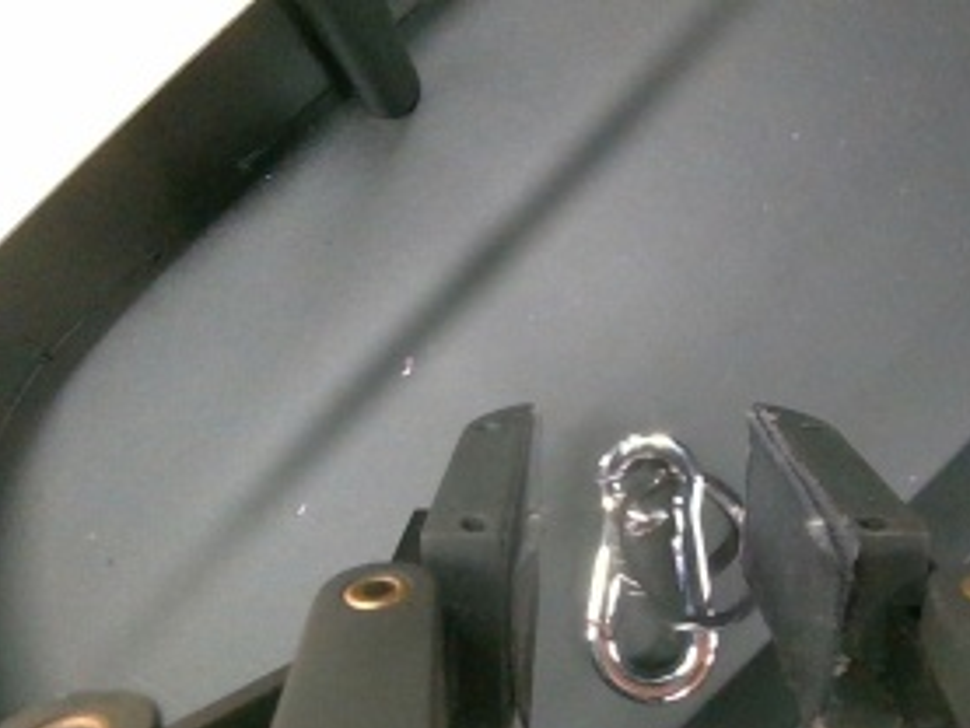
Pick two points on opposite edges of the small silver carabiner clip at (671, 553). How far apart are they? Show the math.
Actual size ≈ 4.8 cm
Opposite edges: (658, 703), (682, 445)
Apparent size = √((682 − 658)² + (703 − 445)²) = 259 px
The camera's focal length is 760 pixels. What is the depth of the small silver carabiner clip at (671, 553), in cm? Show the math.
Depth = focal length × actual size / apparent size = 760 × 4.8 / 259 = 14.1 cm
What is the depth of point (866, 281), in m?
0.145
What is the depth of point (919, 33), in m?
0.147
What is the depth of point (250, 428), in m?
0.144
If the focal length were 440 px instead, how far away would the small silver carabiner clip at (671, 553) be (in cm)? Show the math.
Depth = focal length × actual size / apparent size = 440 × 4.8 / 259 = 8.2 cm
